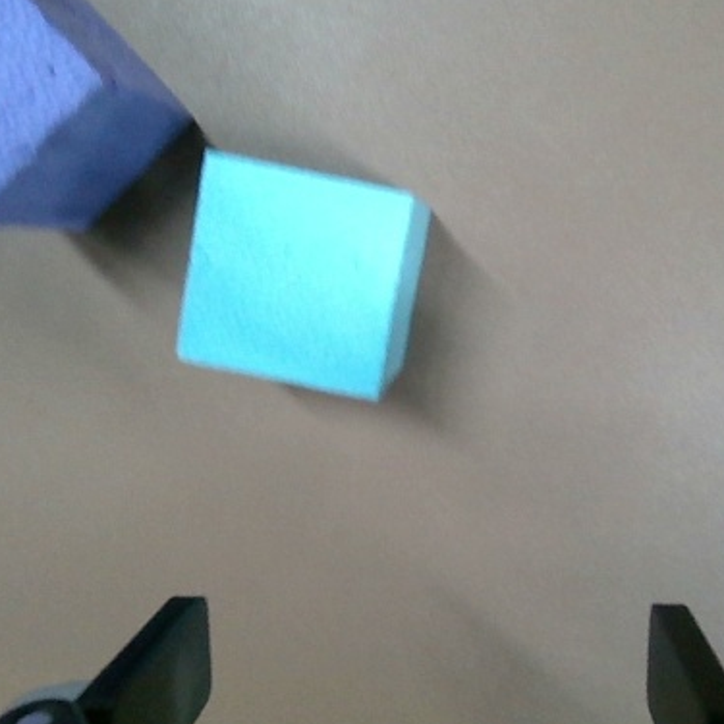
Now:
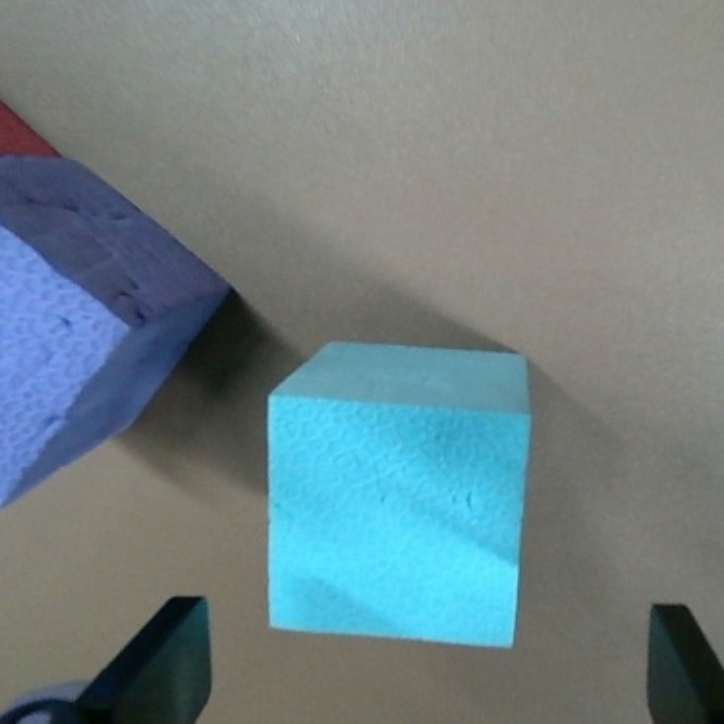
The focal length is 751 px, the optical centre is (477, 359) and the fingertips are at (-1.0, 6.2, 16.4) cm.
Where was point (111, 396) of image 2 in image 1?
[76, 164]
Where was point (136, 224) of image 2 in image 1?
[120, 45]
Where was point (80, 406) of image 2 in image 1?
[49, 151]
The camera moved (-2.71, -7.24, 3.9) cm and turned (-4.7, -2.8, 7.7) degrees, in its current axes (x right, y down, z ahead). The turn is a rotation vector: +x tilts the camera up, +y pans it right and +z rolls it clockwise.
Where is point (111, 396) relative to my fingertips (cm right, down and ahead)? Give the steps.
Match in image 1: (76, 164)
Lens distortion: small
With the camera's turn undone = (76, 164) rotated by (4.7, 2.8, -7.7) degrees = (88, 156)
Parallax in y = 156 - 396 = -240 px
Pixels from centre = 156 - 359 = -203 px
Depth = (focal length * move down - pixels from centre * move ahead) / parallax = (751 * (-7.24) - (-203) * 3.9) / (-240) = (-5437.24 - (-791.7)) / (-240) = -4645.54 / (-240) = 19.4 cm
Right of the camera = (x - centre x) * depth / focal length = (111 - 477) * 19.4 / 751 = -9.5 cm
Down from the camera = (y - centre y) * depth / focal length = (396 - 359) * 19.4 / 751 = 1.0 cm
From the fingertips = (right, down, depth) - fingertips = (-9.5, 1.0, 19.4) - (-1.0, 6.2, 16.4) = (-8.5, -5.2, 3.0) cm
Between the fingers? no
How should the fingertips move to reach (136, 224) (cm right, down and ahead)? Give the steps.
Match in image 1: (120, 45)
Lens distortion: small
With the camera's turn undone = (120, 45) rotated by (4.7, 2.8, -7.7) degrees = (109, 28)
Parallax in y = 28 - 224 = -196 px
Pixels from centre = 28 - 359 = -331 px
Depth = (focal length * move down - pixels from centre * move ahead) / parallax = (751 * (-7.24) - (-331) * 3.9) / (-196) = (-5437.24 - (-1290.9)) / (-196) = -4146.34 / (-196) = 21.2 cm
Right of the camera = (x - centre x) * depth / focal length = (136 - 477) * 21.2 / 751 = -9.6 cm
Down from the camera = (y - centre y) * depth / focal length = (224 - 359) * 21.2 / 751 = -3.8 cm
From the fingertips = (right, down, depth) - fingertips = (-9.6, -3.8, 21.2) - (-1.0, 6.2, 16.4) = (-8.6, -10.0, 4.8) cm
Between the fingers? no
